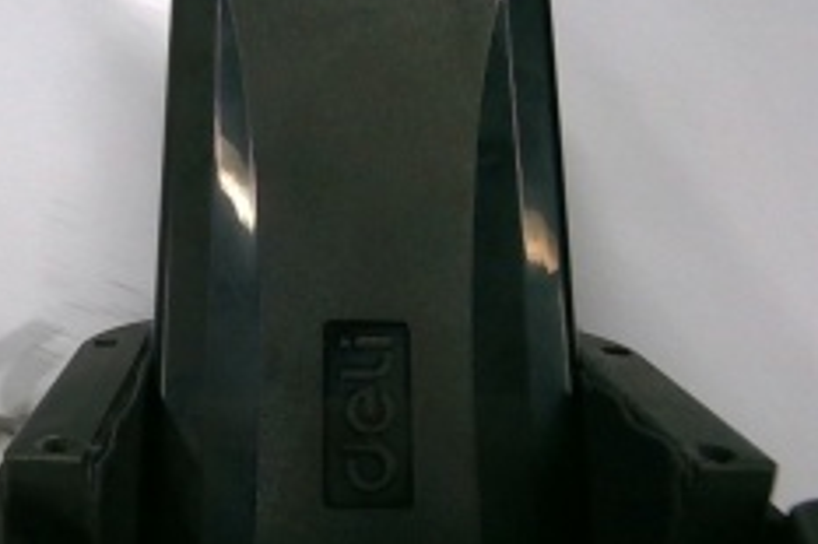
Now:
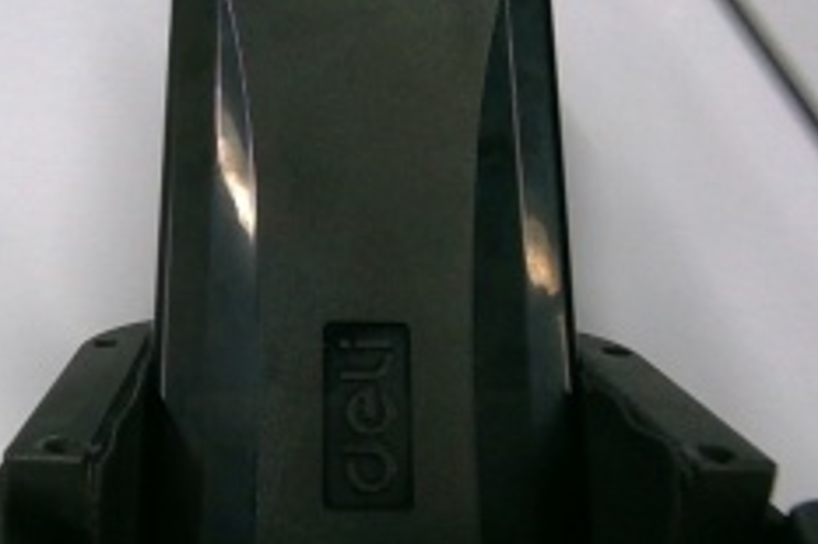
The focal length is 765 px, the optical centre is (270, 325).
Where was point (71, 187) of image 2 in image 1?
out of view
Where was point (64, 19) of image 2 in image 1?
out of view
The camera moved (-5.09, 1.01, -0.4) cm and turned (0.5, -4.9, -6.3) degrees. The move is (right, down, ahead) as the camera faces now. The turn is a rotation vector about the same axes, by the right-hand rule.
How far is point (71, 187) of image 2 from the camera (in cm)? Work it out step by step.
Same point in image 1: out of view, so can't triangulate
Depth ≈ 12.1 cm
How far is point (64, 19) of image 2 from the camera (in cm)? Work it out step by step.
Same point in image 1: out of view, so can't triangulate
Depth ≈ 12.7 cm
